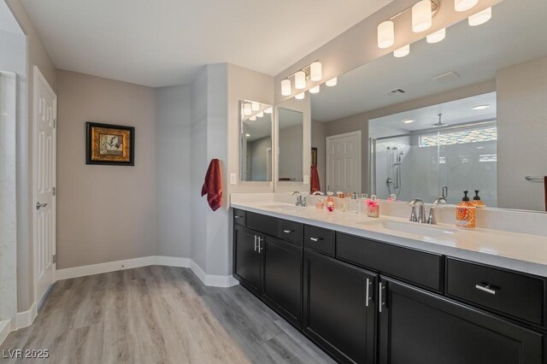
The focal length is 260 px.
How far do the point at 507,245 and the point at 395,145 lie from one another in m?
1.00

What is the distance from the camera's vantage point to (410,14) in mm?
1748

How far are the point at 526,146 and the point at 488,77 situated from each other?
0.43 metres

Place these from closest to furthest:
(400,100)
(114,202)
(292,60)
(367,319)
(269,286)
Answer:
(367,319) → (400,100) → (269,286) → (292,60) → (114,202)

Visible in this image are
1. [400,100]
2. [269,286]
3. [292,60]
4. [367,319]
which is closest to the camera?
[367,319]

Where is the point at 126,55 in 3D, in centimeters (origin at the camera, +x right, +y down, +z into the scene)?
(-148, -128, 264)

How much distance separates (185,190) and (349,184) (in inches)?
86.3

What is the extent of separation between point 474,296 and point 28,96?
3.11m

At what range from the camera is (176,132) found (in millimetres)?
3498

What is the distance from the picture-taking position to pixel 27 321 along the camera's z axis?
203 cm

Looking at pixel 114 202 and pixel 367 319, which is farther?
pixel 114 202

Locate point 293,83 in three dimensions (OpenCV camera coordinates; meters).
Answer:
(0.22, -1.08, 2.87)

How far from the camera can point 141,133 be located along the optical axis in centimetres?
344

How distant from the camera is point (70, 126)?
3.01 metres

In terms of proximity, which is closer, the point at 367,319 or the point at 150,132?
the point at 367,319

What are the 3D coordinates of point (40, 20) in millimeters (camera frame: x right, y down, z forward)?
(-1863, -1289, 2090)

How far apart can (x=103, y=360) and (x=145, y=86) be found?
306cm

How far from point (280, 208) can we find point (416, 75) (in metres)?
1.55

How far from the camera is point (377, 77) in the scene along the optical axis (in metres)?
2.02

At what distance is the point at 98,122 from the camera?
10.4 feet

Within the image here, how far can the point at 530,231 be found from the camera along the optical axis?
1296 millimetres

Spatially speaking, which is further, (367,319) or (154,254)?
(154,254)

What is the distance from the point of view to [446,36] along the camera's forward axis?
1597mm
